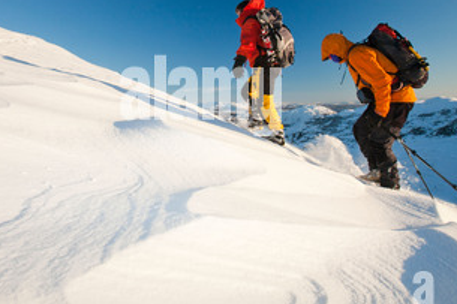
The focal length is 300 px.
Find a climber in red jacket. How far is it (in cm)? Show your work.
Pixel: (259, 69)
Endpoints: (244, 0), (273, 140)
Apparent span = sqrt((273 - 244)^2 + (140 - 0)^2) = 143 px
Real span: about 159.6 cm
Depth = focal length * real span / apparent span = 300 * 159.6 / 143 = 334.8 cm
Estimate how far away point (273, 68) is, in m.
3.271
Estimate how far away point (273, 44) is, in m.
3.220
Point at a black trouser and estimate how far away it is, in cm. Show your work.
Pixel: (381, 140)
Endpoints: (373, 104), (382, 184)
Apparent span = sqrt((382 - 373)^2 + (184 - 104)^2) = 81 px
Real span: about 78.7 cm
Depth = focal length * real span / apparent span = 300 * 78.7 / 81 = 291.5 cm
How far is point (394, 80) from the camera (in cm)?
269.6
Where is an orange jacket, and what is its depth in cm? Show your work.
Pixel: (369, 71)
Endpoints: (327, 36), (411, 102)
Apparent span = sqrt((411 - 327)^2 + (102 - 36)^2) = 107 px
Real span: about 95.5 cm
Depth = focal length * real span / apparent span = 300 * 95.5 / 107 = 267.8 cm
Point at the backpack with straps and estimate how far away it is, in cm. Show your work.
Pixel: (399, 56)
Endpoints: (375, 29), (424, 84)
Apparent span = sqrt((424 - 375)^2 + (84 - 29)^2) = 74 px
Real span: about 65.6 cm
Depth = focal length * real span / apparent span = 300 * 65.6 / 74 = 265.9 cm
